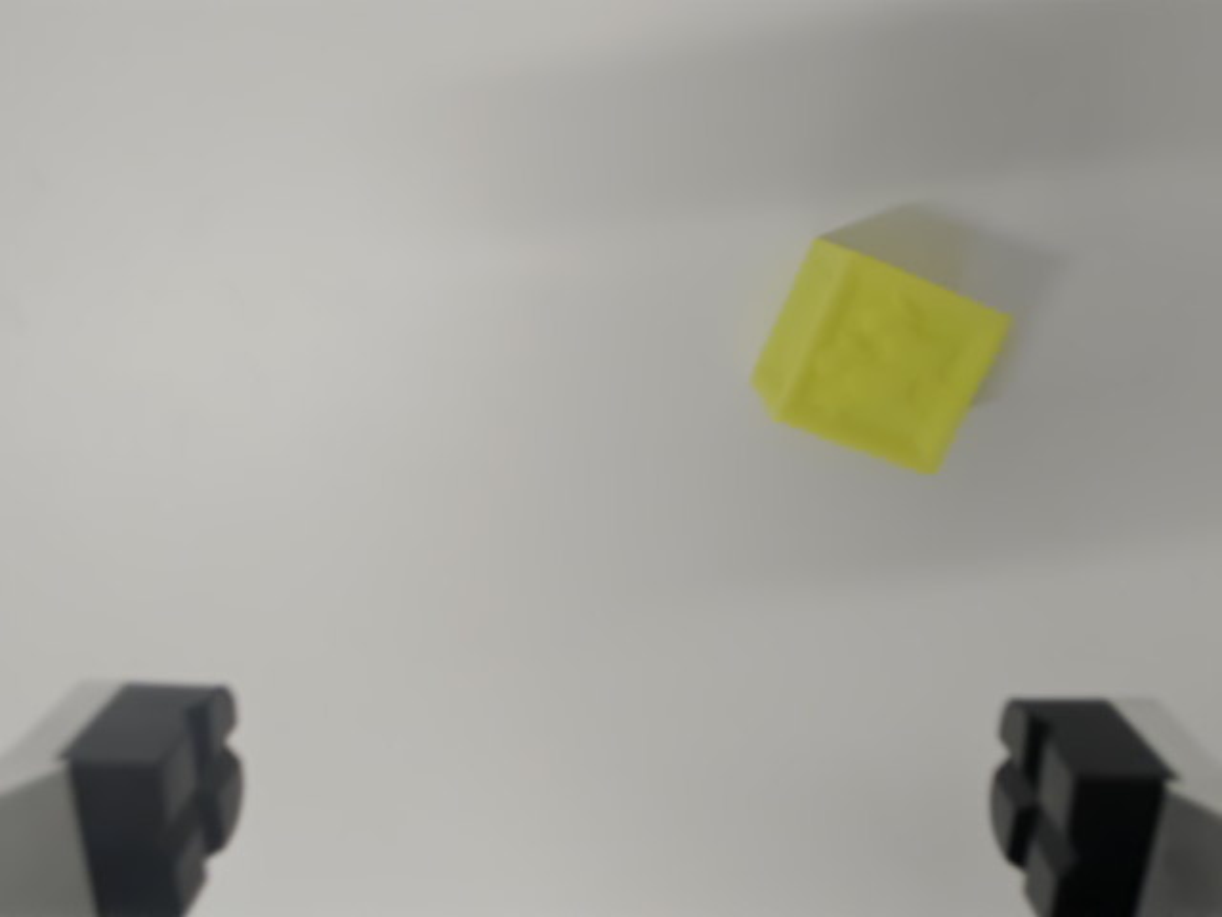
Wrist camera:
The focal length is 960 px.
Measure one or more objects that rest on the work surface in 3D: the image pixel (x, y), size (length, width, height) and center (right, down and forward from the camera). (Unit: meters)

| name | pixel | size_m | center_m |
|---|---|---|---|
| yellow cube | [863, 352] | [0.058, 0.053, 0.054] | [0.082, -0.036, 0.314] |

